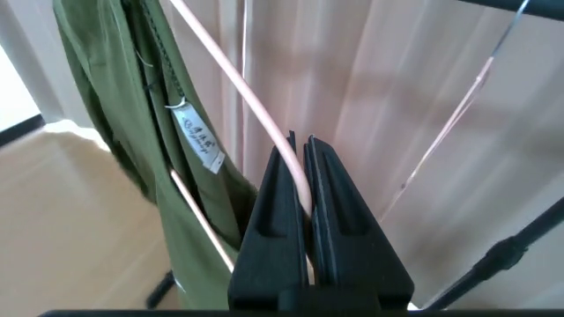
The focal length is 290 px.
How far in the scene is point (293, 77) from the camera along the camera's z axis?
0.720 meters

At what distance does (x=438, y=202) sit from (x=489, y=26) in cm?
47.5

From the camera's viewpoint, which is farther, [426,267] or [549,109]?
[426,267]

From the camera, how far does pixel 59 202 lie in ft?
4.013

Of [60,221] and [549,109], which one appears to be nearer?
[549,109]

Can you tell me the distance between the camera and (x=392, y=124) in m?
0.707

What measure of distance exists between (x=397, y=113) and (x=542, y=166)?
34.2cm

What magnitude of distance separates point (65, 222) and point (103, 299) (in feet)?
1.297

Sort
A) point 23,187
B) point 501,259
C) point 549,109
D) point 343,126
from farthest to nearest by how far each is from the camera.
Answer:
point 23,187 > point 343,126 > point 549,109 > point 501,259

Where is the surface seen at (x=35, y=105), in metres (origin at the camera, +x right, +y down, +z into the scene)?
(-1.106, -0.241, 1.276)

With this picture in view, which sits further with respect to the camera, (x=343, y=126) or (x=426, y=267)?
(x=426, y=267)

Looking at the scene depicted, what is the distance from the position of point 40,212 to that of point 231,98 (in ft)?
3.318

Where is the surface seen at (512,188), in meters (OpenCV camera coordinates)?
(0.576, 0.075, 0.706)

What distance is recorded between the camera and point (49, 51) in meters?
0.968

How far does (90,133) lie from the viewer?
135.9 cm

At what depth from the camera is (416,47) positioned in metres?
0.577

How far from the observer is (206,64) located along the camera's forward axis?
0.775 meters

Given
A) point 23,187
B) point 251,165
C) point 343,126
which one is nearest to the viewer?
point 343,126

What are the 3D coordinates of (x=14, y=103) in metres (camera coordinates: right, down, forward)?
(-1.249, -0.259, 1.326)

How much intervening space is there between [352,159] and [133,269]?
89.0 cm

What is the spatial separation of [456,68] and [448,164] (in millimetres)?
256

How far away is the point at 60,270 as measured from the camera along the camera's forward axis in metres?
1.037

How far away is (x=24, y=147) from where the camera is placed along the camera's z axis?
1405mm
